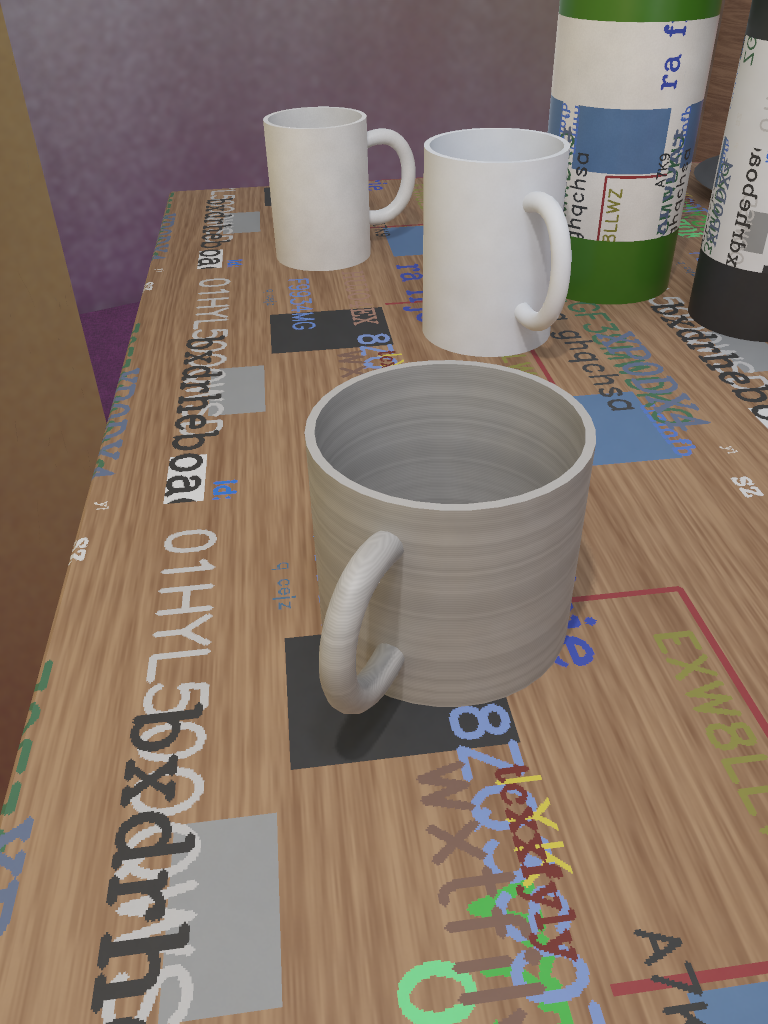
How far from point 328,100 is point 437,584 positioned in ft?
9.918

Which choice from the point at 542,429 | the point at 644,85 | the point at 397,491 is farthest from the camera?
the point at 644,85

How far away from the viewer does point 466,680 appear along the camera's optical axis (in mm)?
263

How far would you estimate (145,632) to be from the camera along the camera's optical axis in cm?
30.0

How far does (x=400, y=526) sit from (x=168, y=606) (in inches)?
4.79

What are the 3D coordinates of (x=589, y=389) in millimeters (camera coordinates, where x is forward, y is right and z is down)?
(439, 108, -65)

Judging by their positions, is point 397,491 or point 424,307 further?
point 424,307

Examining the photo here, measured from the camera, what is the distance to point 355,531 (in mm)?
240

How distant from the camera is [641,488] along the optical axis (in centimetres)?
36.6

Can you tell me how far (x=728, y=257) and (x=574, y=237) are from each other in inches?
3.63

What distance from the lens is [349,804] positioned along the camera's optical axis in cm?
24.2

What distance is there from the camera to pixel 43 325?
697mm

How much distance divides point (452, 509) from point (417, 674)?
66mm

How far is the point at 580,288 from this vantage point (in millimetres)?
527

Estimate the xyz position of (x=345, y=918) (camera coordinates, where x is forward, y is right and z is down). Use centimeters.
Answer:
(21.5, -1.0, 10.5)

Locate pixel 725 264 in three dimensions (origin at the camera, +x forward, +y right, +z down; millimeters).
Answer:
(470, 193, -140)

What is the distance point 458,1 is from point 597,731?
10.710 feet

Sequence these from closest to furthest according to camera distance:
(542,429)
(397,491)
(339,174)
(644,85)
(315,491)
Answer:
(315,491), (542,429), (397,491), (644,85), (339,174)

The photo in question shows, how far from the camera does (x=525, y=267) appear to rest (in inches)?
17.46

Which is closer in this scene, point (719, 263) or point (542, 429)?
point (542, 429)

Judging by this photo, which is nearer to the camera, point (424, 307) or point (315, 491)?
point (315, 491)

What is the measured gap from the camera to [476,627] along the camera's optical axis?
24.9cm

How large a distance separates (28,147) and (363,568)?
2.132ft
